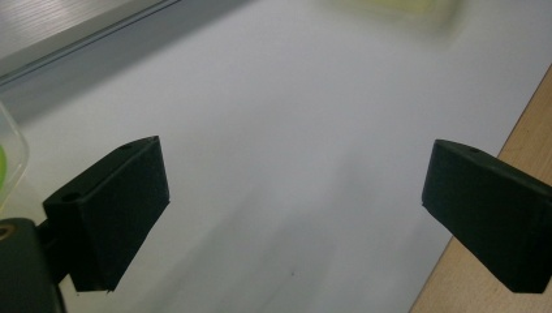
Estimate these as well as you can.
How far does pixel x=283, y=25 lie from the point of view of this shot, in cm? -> 21.7 centimeters
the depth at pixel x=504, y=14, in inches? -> 9.2 inches
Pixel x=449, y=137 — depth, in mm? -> 164 millimeters
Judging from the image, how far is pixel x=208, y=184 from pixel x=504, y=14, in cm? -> 27.5 centimeters
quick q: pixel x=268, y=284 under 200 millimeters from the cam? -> yep
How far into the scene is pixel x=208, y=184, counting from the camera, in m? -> 0.143 meters
